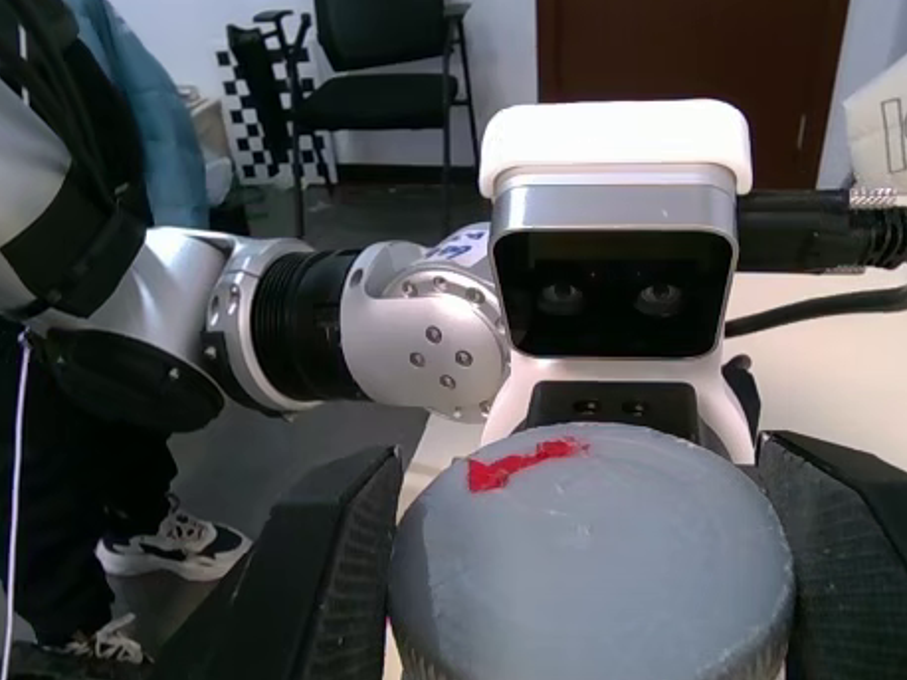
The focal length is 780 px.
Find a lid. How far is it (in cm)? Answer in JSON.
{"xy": [595, 583], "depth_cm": 8.3}
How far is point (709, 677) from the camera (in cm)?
7.4
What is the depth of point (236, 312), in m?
0.291
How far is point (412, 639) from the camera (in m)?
0.081
